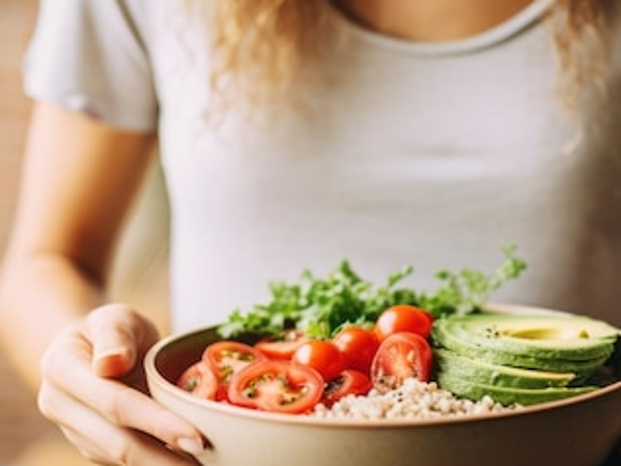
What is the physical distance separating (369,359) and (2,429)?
2549 millimetres

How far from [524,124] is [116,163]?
356 millimetres

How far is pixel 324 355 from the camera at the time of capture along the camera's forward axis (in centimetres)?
79

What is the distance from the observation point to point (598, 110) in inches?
41.4

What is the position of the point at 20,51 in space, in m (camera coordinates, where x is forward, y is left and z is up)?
(3.04, 0.65, 0.41)

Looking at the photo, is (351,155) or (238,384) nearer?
(238,384)

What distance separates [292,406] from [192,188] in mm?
401

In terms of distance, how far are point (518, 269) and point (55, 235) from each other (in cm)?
43

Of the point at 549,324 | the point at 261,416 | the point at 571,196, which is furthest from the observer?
the point at 571,196

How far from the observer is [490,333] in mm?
810

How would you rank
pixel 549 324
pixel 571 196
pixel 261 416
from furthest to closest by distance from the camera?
pixel 571 196 > pixel 549 324 > pixel 261 416

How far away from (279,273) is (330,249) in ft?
0.15

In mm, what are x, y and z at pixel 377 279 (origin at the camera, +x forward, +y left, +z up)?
(1066, -54, -37)

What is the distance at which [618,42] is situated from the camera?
1.07m

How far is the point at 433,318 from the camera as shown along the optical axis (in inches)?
35.1

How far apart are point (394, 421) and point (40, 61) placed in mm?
591

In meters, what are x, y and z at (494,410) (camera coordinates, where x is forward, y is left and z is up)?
(0.73, -0.10, -0.10)

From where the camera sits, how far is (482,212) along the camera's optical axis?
3.44 feet

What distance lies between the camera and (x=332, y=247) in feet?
3.53

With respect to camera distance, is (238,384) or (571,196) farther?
(571,196)

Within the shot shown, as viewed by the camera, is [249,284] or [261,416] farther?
[249,284]

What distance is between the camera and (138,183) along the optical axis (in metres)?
1.20

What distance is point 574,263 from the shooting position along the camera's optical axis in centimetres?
105
